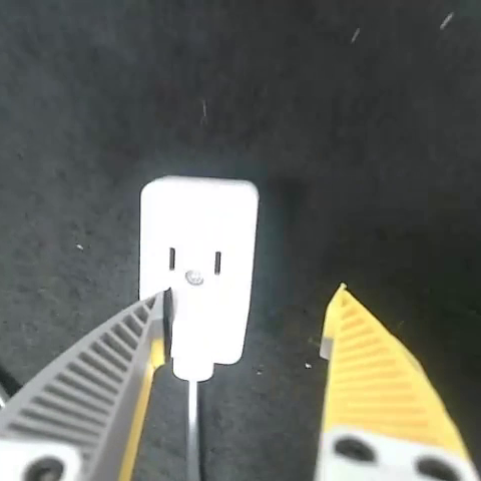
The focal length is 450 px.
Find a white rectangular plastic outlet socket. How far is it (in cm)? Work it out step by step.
Location: (198, 265)
Endpoints: (188, 380), (200, 178)
Size in pixels = √((200 − 188)² + (380 − 178)²) = 202 px
Real size ≈ 5.6 cm
Depth = focal length × real size ÷ size in pixels = 450 × 5.6 ÷ 202 = 12.5 cm
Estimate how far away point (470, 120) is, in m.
0.123
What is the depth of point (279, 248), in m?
0.136
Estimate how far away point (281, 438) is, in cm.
14.7
